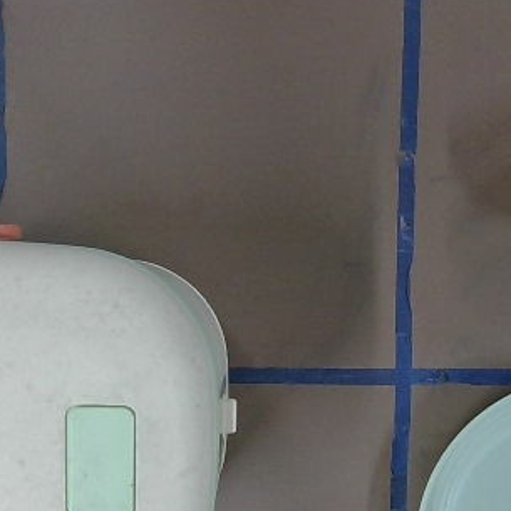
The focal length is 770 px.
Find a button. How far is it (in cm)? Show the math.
Position in the image: (101, 433)
Opposite edges: (66, 464), (134, 464)
Apparent size = 134 - 66 = 68 px
True size ≈ 2.5 cm
Distance from the camera = focal length × true size / apparent size = 770 × 2.5 / 68 = 28.3 cm
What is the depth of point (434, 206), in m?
0.465
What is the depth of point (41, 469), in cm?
29.0
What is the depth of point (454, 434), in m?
0.482
